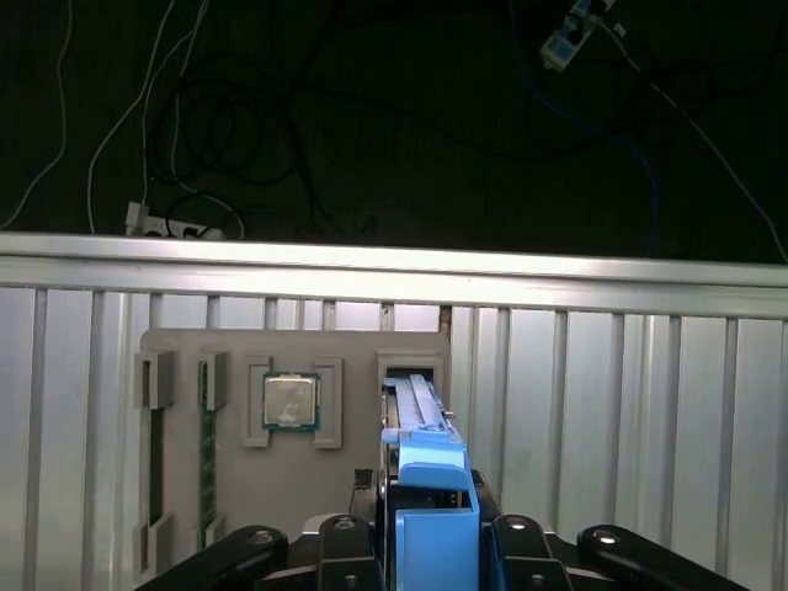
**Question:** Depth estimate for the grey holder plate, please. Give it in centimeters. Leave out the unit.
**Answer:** 32.3

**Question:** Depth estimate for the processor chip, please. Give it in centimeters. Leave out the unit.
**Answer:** 31.3

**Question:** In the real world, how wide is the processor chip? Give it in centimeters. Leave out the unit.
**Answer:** 3.6

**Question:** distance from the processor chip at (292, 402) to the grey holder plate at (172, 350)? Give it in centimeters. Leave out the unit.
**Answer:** 8.9

